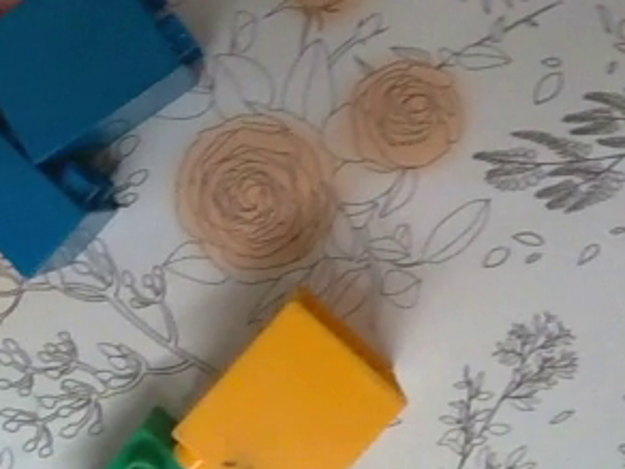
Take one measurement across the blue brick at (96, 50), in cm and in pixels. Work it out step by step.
Physical span ~ 4.6 cm
Endpoints: (2, 114), (166, 4)
Apparent span = sqrt((166 - 2)**2 + (114 - 4)**2) = 197 px
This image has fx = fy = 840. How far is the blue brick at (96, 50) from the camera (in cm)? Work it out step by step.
Distance = focal length * physical span / apparent span = 840 * 4.6 / 197 = 19.6 cm
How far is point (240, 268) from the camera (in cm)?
20.5
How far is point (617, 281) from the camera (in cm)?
19.6
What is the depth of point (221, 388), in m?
0.173
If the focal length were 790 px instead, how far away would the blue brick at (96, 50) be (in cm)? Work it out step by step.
Distance = focal length * physical span / apparent span = 790 * 4.6 / 197 = 18.4 cm
